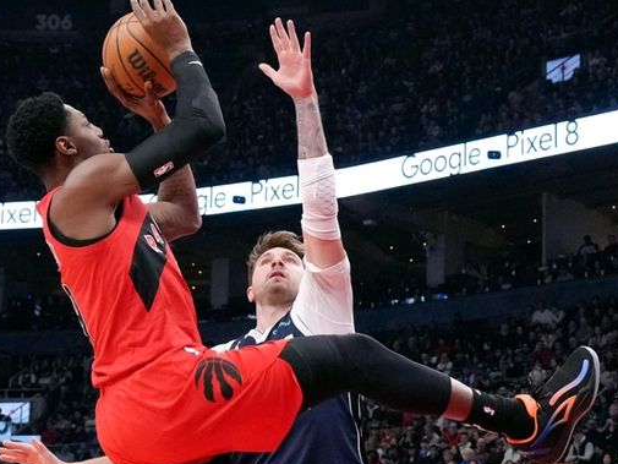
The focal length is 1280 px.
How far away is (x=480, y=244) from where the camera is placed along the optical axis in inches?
1263

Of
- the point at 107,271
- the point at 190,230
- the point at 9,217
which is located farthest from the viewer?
the point at 9,217

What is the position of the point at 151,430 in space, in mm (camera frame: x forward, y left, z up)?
(3794, 466, -585)

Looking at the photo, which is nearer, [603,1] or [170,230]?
[170,230]

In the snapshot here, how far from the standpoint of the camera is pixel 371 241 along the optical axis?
33.2 metres

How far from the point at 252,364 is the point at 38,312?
3058 cm

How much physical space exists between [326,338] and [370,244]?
96.3 ft

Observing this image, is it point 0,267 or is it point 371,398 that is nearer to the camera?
point 371,398

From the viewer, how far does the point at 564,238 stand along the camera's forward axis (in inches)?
1152

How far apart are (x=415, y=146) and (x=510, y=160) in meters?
2.59

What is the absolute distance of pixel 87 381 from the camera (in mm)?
29273

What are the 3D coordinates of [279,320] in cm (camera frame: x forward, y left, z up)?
(487, 11, -33)

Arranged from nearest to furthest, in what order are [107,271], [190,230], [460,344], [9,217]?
[107,271] < [190,230] < [460,344] < [9,217]

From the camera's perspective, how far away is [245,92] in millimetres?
34368

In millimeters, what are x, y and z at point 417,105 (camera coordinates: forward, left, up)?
(29616, -2519, 2915)

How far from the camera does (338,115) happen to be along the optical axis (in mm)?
30696

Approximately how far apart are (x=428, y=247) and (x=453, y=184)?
14.8ft

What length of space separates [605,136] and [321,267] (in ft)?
65.8

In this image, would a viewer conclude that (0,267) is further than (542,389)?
Yes

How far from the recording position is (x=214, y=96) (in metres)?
4.19

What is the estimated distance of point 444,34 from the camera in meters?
32.4

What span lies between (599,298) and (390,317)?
597cm

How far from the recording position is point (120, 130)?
111ft
